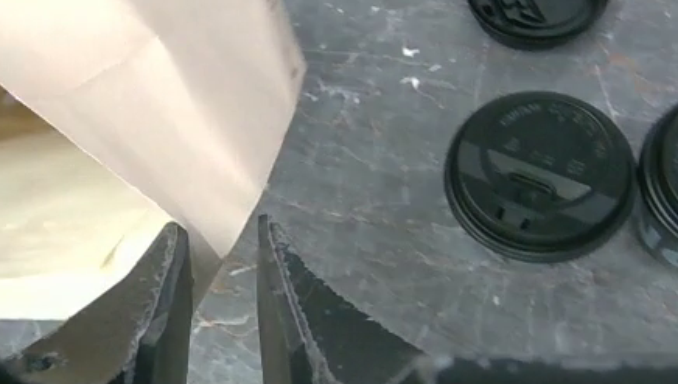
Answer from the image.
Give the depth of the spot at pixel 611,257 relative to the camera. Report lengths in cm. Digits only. 43.2
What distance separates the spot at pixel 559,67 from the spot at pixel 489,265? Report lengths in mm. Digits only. 144
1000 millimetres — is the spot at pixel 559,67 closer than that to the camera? yes
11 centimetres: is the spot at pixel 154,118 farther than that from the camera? yes
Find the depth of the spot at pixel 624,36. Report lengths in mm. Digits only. 475
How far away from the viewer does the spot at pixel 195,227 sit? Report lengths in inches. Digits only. 6.3
